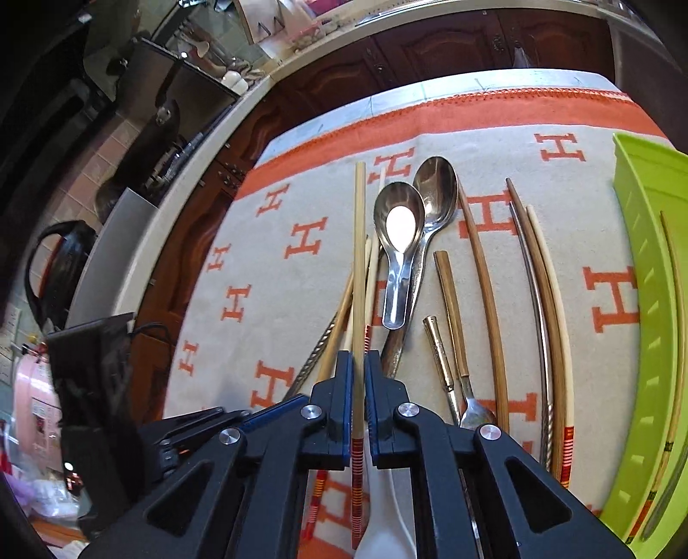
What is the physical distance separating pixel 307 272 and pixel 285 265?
35 mm

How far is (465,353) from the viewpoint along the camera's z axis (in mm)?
144

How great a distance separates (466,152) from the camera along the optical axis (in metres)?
0.206

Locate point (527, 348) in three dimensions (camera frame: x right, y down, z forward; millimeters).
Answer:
(99, 31, 127)

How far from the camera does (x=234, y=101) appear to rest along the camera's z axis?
61.6cm

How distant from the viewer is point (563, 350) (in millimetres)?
113

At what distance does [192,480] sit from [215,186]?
1.982ft

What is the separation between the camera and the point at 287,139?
43.3cm

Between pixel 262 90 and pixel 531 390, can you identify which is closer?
pixel 531 390

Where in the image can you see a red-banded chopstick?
(358, 267)

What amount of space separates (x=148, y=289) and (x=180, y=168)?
0.314 metres

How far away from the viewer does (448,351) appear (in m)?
0.151

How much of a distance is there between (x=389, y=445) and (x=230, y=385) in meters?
0.216

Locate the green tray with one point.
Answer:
(644,275)

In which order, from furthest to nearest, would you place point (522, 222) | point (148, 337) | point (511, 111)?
point (148, 337), point (511, 111), point (522, 222)

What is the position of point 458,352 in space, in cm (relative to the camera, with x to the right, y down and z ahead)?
(6.0, 3.4, 14.5)

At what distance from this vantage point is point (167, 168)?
552 millimetres

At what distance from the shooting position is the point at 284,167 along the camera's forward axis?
36.7cm

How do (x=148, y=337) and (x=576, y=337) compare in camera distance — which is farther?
(x=148, y=337)
